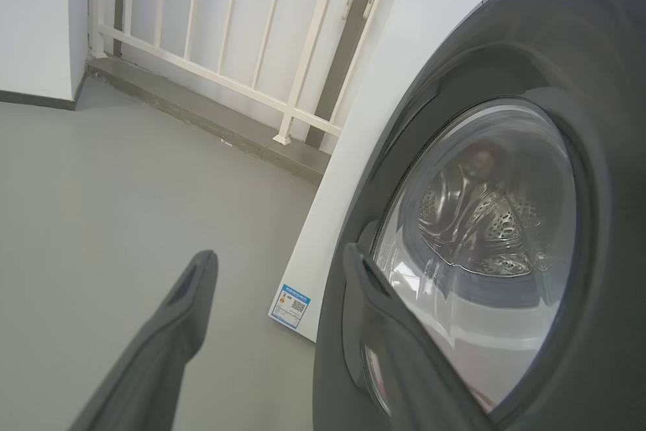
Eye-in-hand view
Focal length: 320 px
Query: Looking at this photo, what's the depth of the blue label sticker near (294, 306) in m?
Result: Around 0.634 m
Query: For a two-finger grasp, how wide is the blue label sticker near (294, 306) in m?
Result: Around 0.066 m
Query: Tell me how far into the scene the white railing near (293, 112) sits, measured from the camera. [m]
Result: Around 1.233 m
